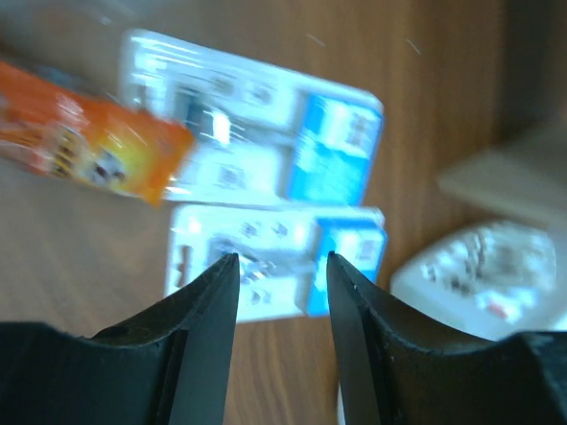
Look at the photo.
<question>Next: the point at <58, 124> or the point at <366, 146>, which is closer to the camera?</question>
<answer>The point at <58, 124></answer>
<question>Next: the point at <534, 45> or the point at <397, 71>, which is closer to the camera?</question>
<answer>The point at <397, 71></answer>
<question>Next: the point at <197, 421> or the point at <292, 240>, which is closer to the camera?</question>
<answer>The point at <197, 421></answer>
